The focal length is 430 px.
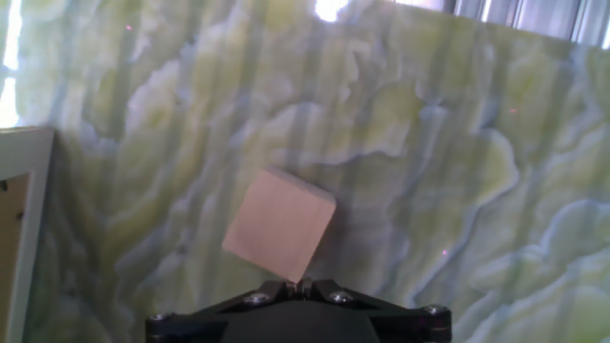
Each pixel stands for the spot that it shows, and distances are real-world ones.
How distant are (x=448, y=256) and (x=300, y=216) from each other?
12.3 cm

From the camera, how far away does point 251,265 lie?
292 millimetres

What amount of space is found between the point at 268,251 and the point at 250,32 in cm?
14.2

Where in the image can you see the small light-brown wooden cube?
(279,238)

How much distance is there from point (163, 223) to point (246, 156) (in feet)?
0.237

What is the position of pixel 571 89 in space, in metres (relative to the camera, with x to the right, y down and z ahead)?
(0.169, -0.050, 0.278)

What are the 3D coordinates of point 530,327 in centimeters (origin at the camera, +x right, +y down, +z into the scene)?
(15.0, 10.8, 29.2)

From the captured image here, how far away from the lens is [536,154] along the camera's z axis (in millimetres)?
282

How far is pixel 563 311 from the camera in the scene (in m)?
0.290

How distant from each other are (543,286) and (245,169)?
214 mm

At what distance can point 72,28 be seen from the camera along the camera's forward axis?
0.920 feet

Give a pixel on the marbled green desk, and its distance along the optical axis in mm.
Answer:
(429, 171), 284 mm

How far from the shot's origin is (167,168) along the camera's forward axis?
0.943 ft

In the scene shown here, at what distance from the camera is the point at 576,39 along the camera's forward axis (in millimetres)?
276

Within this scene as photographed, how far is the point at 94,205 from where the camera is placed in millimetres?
291

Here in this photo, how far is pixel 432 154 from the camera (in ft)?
0.930
